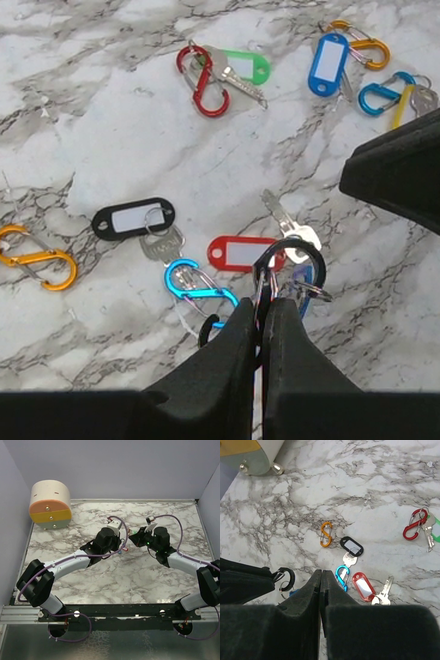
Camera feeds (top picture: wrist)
1. What's the camera depth reading for the blue carabiner at pixel (194, 283)?
A: 11 inches B: 22 inches C: 41 inches D: 79 inches
A
2. Give an estimate of the distance between the red carabiner at pixel (206, 77) and the orange carabiner at pixel (33, 256).
A: 12 inches B: 6 inches
B
3. How far does the blue carabiner at pixel (194, 283) sit from the point at (6, 78)?
A: 7 inches B: 10 inches C: 5 inches
A
4. What is the true 3D distance from the red tag at pixel (242, 252) to the point at (344, 95)?
A: 11 inches B: 5 inches
B
5. Which one is more distant from the lens: the point at (344, 95) or the orange carabiner at pixel (33, 256)?
A: the point at (344, 95) B: the orange carabiner at pixel (33, 256)
A
6. I want to know how far the marble table at pixel (8, 113) is from the point at (175, 220).
A: 3 inches B: 5 inches
B
